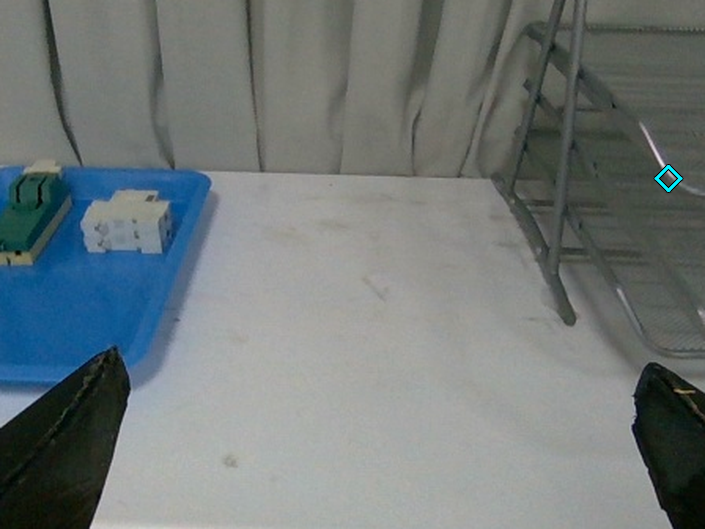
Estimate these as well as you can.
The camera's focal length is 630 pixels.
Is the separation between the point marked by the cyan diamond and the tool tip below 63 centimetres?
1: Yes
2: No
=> 1
